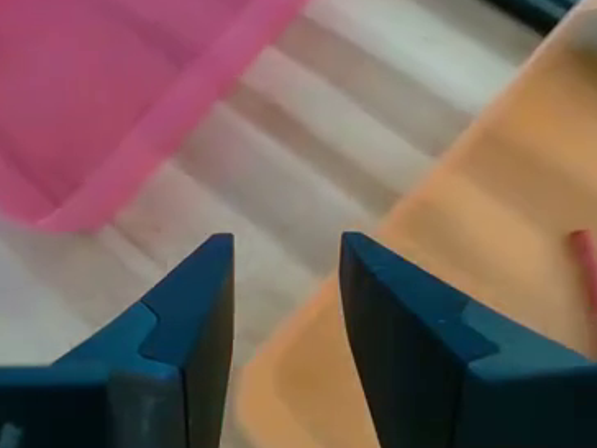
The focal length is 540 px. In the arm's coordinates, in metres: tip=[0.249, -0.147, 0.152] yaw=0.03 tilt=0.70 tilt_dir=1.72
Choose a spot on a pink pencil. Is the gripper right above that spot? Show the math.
Pink pencil: pixel (581, 242)
Where the gripper would land: (297, 310)
Offset right in the image ~ 0.141 m
Offset up in the image ~ 0.031 m
Image right, in the arm's axes = (cos(yaw), sin(yaw)) = (cos(0.03), sin(0.03)) = (1.000, 0.030)
Image up, in the arm's axes = (-sin(yaw), cos(yaw)) = (-0.030, 1.000)
Move = offset right * image right + offset up * image up = 0.141 * (1.000, 0.030) + 0.031 * (-0.030, 1.000) = (0.140, 0.035) m
New position = tip + move = (0.249, -0.147) + (0.140, 0.035) = (0.389, -0.112) m
Distance to move = sqrt(0.140**2 + 0.035**2) = 0.144 m
Lined up (within 0.02 m)? 0.144 >= 0.02, so no
